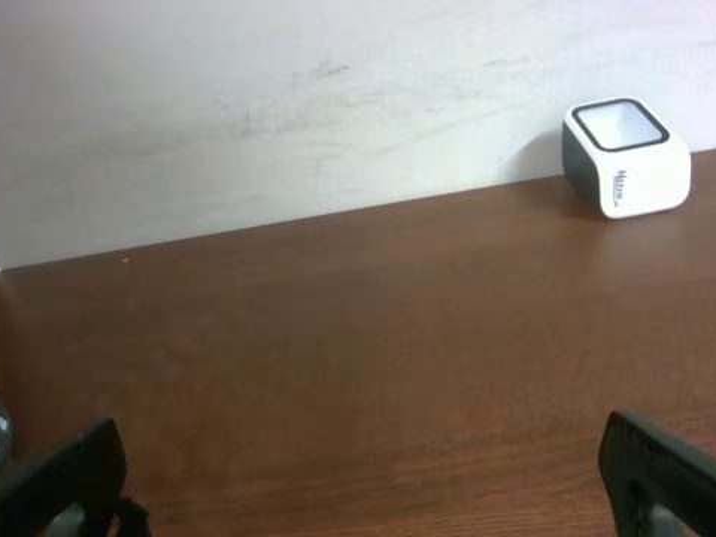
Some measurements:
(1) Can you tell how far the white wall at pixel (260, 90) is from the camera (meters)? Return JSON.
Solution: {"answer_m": 0.574}
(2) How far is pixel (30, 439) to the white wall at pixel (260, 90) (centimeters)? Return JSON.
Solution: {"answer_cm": 42.0}
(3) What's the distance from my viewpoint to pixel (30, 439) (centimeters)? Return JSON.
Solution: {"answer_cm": 37.3}
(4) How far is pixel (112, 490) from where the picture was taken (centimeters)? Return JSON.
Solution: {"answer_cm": 9.5}
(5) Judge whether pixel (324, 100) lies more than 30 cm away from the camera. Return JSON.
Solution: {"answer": true}
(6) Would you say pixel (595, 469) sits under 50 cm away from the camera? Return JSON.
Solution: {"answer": true}
